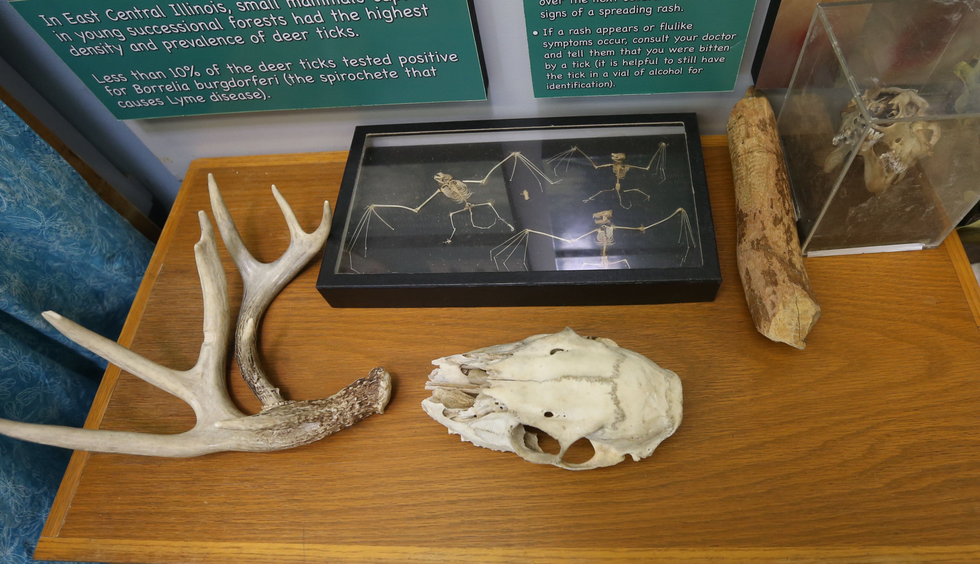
- When you look at this photo, can you tell me which of the two, the deer skull at [557, 398] or the bat skeleton at [451, 193], is positioned farther away from the camera that took it?
- the bat skeleton
- When you look at this photo, can you tell me which of the two, the spot at [198, 85] or the black case frame, is positioned farther away from the camera that took it?
- the spot at [198, 85]
- When you look at this photo, can you tell me which of the two, the spot at [816, 438] or the black display case, is positioned farther away from the camera that took it?
- the black display case
- When you look at this photo, can you tell me which of the two, the spot at [889, 152] or the spot at [281, 174], is positioned farther away from the camera that took it?
- the spot at [281, 174]
- The black case frame at [525, 281] and the spot at [281, 174]: distance? A rough figure will do. Don't use digits.
- fourteen inches
